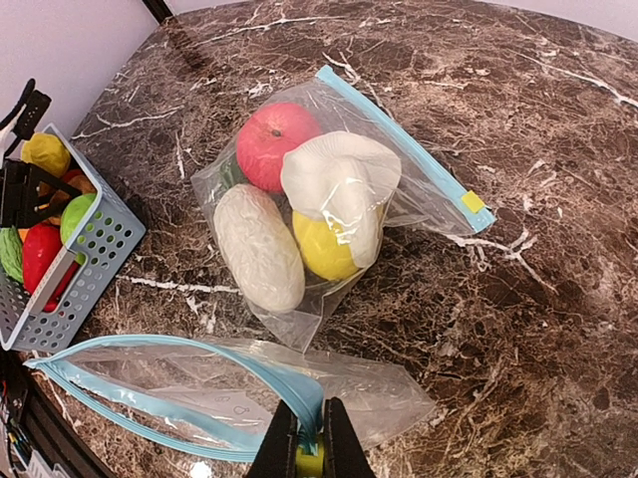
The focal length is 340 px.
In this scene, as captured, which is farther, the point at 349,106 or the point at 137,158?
the point at 137,158

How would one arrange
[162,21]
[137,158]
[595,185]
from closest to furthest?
[595,185]
[137,158]
[162,21]

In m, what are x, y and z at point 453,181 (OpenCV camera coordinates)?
(0.095, -0.038, 0.210)

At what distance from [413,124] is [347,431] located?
292 mm

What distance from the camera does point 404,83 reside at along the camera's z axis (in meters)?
0.33

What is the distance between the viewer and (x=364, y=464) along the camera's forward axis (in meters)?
0.06

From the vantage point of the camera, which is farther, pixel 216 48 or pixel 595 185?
pixel 216 48

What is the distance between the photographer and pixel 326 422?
0.257ft

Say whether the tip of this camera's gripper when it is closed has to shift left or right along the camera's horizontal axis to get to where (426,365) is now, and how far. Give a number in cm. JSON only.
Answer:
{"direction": "right", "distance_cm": 8.2}

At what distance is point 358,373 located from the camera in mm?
225

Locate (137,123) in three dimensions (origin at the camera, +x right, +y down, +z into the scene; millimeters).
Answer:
(-258, -173, 446)

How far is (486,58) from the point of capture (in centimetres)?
31.2

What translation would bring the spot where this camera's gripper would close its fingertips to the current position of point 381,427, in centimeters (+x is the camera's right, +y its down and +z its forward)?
(4.9, 7.8, 11.5)

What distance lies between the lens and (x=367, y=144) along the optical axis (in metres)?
0.23

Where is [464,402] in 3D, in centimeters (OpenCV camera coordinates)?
(10.7, 11.3, 20.3)

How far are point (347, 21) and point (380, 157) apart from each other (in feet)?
1.02

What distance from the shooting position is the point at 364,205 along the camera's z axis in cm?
18.6

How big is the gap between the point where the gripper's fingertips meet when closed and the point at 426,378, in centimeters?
15.5

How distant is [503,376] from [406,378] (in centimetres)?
7.2

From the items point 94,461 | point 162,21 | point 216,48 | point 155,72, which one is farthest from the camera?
point 162,21

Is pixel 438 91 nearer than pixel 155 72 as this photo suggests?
Yes

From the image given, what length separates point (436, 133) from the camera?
0.29 meters

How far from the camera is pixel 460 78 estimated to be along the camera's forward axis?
1.021 ft

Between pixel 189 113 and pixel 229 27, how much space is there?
0.20 m

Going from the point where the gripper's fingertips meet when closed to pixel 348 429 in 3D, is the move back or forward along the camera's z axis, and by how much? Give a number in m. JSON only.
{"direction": "back", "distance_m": 0.020}

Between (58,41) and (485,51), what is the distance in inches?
28.35

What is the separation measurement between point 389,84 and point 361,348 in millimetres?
267
